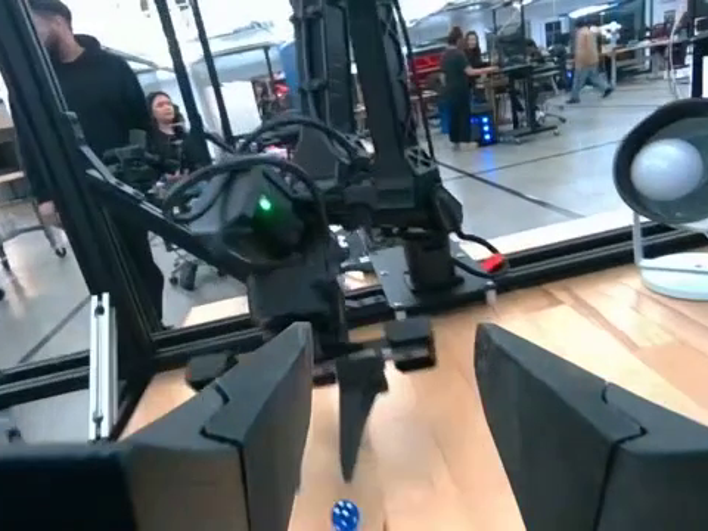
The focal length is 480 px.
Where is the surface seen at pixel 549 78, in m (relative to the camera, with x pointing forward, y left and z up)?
(4.955, -2.031, 1.938)

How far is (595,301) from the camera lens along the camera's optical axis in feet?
1.654

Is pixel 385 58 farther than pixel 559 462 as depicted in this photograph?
Yes

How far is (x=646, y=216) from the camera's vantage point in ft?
1.423

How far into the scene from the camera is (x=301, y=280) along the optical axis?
0.330m

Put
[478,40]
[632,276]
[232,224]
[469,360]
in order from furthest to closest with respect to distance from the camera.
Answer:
[478,40], [632,276], [469,360], [232,224]

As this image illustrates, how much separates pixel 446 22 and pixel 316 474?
16.846ft

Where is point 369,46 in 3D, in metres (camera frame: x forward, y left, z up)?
(0.456, -0.015, 0.209)

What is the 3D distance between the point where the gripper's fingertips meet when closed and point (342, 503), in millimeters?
245

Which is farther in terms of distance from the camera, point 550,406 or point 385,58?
point 385,58

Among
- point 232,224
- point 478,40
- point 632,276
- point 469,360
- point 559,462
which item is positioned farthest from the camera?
point 478,40

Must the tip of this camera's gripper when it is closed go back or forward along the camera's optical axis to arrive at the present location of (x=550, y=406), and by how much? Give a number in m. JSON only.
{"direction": "back", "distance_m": 0.035}

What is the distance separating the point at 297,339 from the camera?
93 millimetres

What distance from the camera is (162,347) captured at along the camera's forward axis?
57.0 cm

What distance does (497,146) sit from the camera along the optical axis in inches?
205.67

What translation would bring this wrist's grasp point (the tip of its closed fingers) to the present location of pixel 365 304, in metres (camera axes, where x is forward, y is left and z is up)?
(0.451, -0.002, -0.027)

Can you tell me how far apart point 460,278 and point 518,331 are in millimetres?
107

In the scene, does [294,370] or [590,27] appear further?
[590,27]

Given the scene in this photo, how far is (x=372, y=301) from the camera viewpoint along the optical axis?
560mm

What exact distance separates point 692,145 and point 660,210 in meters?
0.062

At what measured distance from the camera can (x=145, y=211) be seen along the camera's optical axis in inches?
19.86

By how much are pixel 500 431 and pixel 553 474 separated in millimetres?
19

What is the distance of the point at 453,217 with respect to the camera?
0.538 m

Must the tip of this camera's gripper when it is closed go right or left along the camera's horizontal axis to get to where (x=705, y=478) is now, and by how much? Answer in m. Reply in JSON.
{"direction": "right", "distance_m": 0.024}

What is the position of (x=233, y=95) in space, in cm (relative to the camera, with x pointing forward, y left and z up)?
(233.9, 58.7, 83.1)

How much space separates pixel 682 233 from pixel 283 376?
63.3 cm

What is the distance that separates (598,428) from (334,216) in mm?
366
